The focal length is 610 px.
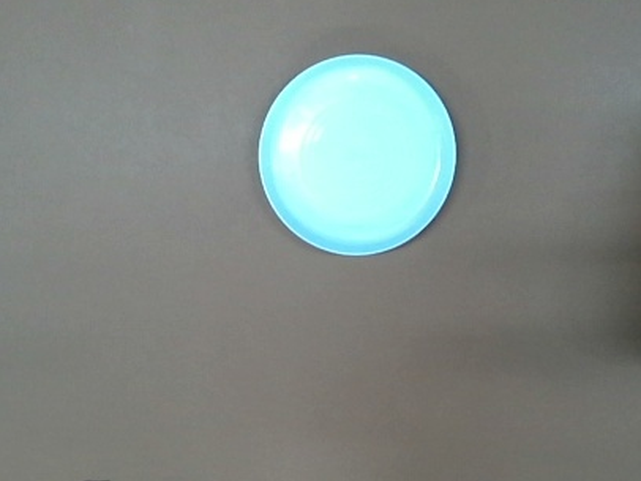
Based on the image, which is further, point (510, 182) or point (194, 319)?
point (194, 319)

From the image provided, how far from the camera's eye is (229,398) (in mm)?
640

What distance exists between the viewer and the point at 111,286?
640 mm

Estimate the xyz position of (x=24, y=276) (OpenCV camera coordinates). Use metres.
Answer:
(-0.313, 0.039, 0.648)

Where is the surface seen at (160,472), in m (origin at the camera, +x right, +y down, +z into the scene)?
(-0.177, 0.255, 0.657)

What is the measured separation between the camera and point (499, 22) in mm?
575

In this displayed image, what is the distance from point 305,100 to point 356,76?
0.05m

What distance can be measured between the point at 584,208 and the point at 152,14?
1.494 ft

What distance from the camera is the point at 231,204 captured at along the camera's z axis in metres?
0.62

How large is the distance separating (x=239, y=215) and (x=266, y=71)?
141 millimetres

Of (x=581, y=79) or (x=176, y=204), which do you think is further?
(x=176, y=204)

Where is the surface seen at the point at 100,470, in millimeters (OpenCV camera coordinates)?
(-245, 256, 664)

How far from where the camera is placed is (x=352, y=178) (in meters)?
0.59

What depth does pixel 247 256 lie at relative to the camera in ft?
2.04

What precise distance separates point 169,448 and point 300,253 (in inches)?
10.26

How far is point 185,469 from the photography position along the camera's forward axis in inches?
25.73

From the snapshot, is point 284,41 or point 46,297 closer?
point 284,41

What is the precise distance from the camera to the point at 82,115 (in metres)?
0.62

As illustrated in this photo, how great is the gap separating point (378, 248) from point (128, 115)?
28.0cm

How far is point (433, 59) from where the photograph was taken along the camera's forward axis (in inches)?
23.03

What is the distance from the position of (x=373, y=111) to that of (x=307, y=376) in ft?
0.90
